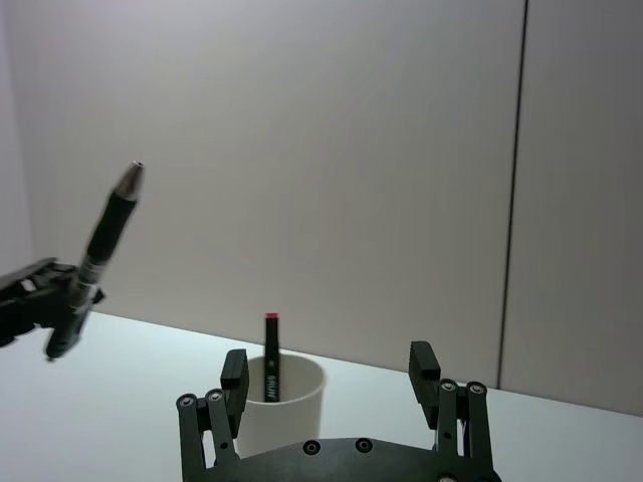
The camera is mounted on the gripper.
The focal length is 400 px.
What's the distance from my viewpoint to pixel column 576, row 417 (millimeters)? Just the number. 465
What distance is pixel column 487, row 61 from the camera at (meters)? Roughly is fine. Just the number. 0.47
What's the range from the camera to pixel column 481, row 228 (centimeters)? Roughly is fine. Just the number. 50
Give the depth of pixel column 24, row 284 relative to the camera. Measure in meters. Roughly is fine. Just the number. 0.23
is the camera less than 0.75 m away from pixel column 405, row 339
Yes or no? Yes
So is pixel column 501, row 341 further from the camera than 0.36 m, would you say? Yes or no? Yes
